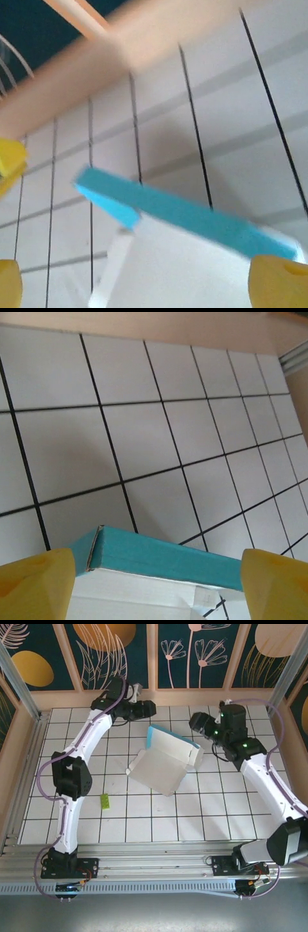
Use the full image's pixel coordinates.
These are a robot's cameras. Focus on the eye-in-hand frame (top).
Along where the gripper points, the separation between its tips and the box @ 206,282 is 18.6 cm.
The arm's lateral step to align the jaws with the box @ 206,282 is 8.8 cm right.
